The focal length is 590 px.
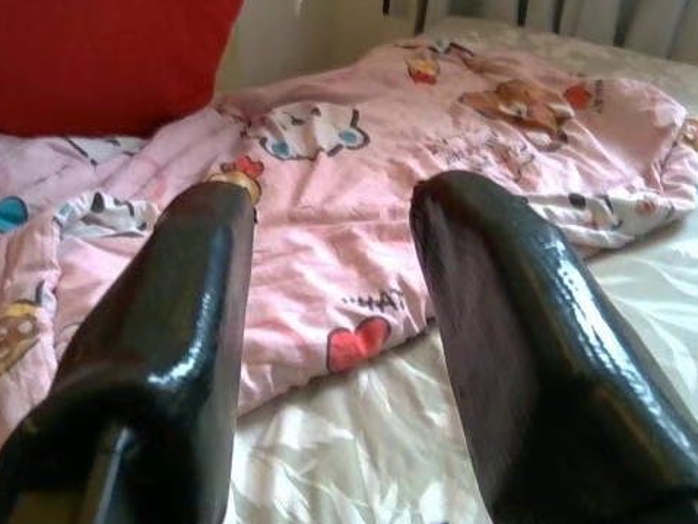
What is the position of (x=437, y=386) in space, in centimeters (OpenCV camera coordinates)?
(7.9, 11.3, 54.2)

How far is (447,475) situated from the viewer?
0.47 metres

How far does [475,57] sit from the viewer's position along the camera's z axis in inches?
44.26

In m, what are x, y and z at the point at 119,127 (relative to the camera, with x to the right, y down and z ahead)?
(-0.328, -0.190, 0.805)

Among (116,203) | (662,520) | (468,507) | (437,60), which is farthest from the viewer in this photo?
(437,60)

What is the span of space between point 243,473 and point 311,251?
0.24 meters

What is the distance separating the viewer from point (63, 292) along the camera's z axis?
1.543 feet

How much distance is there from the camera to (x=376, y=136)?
2.855ft

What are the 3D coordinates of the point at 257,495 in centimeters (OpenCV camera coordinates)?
(-6.9, 17.5, 44.2)

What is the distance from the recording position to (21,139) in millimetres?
667

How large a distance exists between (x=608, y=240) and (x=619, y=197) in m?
0.06

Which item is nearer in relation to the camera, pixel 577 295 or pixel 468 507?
pixel 577 295

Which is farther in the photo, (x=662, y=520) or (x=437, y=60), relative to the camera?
(x=437, y=60)

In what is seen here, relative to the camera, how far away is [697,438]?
69 millimetres

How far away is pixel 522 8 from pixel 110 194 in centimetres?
118.8

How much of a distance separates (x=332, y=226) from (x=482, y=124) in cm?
39.8

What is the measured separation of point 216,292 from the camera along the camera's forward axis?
69mm

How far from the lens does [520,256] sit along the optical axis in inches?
2.75

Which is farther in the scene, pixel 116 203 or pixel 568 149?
pixel 568 149

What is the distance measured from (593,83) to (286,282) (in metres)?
0.75

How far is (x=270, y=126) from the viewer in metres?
0.86

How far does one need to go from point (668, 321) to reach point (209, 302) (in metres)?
0.67

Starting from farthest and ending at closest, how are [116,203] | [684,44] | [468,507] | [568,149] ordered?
[684,44]
[568,149]
[116,203]
[468,507]
